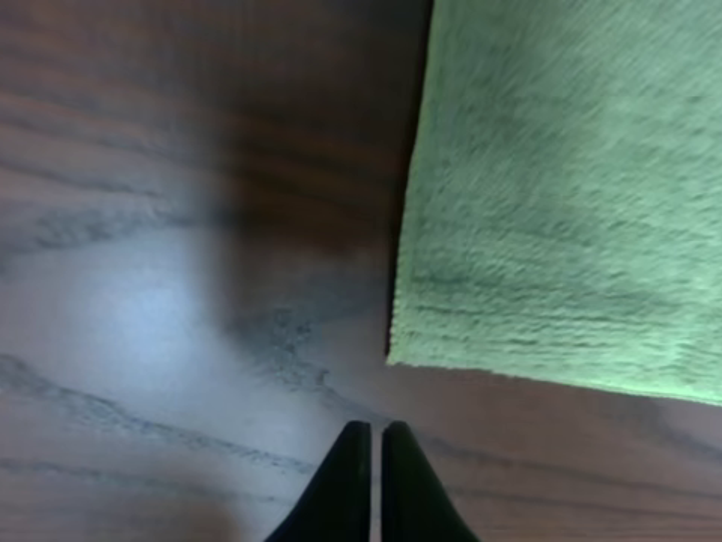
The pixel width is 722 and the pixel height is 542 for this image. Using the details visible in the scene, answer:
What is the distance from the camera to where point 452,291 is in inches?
5.40

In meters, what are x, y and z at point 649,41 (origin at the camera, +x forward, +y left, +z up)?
(0.125, -0.076, 0.060)

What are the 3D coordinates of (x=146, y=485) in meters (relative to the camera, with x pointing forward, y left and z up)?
(0.140, 0.061, -0.061)

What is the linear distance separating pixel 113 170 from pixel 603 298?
13.9 cm

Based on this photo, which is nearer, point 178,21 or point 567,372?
point 178,21

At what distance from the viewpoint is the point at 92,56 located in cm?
10.7

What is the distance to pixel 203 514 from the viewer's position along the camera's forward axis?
146mm

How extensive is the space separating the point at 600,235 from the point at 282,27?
0.102m

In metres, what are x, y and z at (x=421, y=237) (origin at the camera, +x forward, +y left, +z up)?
(0.131, -0.016, 0.009)

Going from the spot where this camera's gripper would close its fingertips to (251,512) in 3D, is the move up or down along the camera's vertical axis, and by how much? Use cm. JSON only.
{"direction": "down", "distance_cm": 4.0}

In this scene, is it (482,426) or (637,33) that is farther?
(482,426)

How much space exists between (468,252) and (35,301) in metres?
0.111

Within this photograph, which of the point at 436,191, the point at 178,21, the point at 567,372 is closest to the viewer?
the point at 178,21

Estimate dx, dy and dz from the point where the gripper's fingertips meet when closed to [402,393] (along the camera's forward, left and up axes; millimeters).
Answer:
(50, -11, -3)

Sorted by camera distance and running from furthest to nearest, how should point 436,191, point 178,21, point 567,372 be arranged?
point 567,372 → point 436,191 → point 178,21

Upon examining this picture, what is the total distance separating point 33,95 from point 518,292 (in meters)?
0.130

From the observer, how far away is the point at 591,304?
0.478 ft

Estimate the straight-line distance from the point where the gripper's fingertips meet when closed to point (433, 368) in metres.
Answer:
0.053

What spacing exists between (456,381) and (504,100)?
8.1cm

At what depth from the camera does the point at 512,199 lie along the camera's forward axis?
5.20 inches

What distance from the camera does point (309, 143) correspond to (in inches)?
4.73

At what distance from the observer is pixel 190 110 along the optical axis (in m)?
0.114

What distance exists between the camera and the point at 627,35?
0.124 metres

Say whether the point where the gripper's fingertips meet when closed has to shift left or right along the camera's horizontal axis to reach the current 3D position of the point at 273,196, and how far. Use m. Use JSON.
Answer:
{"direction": "left", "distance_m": 0.023}

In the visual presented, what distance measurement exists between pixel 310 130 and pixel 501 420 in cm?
10.6

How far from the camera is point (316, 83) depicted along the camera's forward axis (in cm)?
11.6
